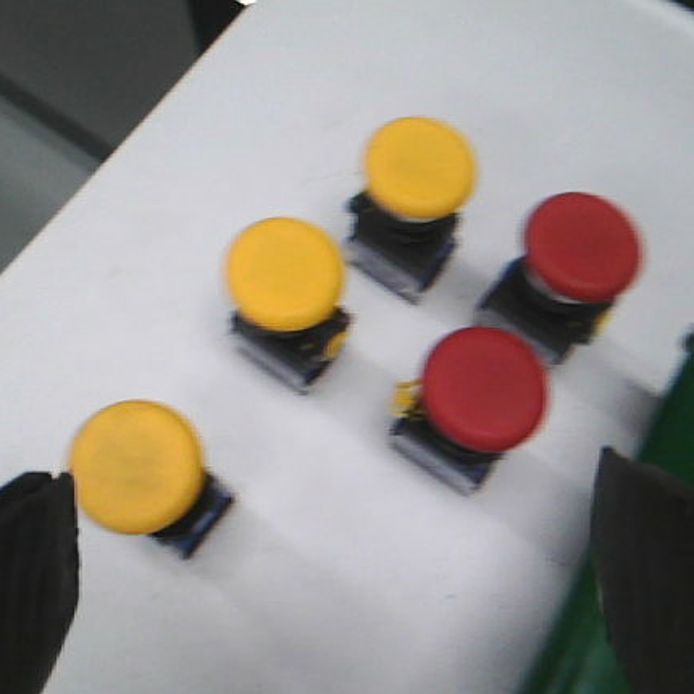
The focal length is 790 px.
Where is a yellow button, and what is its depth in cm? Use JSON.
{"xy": [136, 457], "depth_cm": 22.0}
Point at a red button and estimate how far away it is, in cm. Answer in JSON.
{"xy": [484, 381], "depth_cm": 22.9}
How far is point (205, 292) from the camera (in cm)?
31.7
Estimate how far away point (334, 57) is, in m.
0.361
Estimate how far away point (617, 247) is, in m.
0.247
